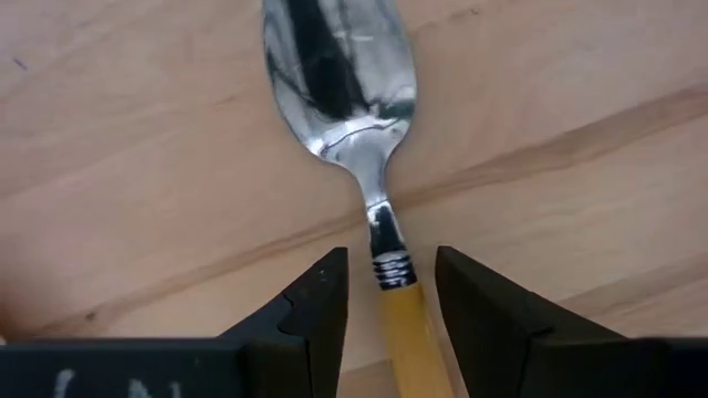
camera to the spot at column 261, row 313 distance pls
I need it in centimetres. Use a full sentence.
From the look of it, the spot at column 261, row 313 is 6.6 centimeters from the camera.
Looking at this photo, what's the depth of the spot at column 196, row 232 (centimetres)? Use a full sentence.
Measured from the camera, the spot at column 196, row 232 is 11.8 centimeters away.
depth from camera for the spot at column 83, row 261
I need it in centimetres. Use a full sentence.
The picture puts the spot at column 83, row 261 at a depth of 12.0 centimeters.
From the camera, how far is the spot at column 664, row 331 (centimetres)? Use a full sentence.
The z-distance from the camera to the spot at column 664, row 331 is 11.2 centimeters.
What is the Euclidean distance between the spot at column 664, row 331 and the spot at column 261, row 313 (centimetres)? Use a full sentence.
The spot at column 664, row 331 and the spot at column 261, row 313 sit about 12.5 centimeters from each other.
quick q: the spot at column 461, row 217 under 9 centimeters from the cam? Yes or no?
No
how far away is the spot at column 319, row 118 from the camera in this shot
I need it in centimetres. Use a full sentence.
The camera is separated from the spot at column 319, row 118 by 10.7 centimeters.
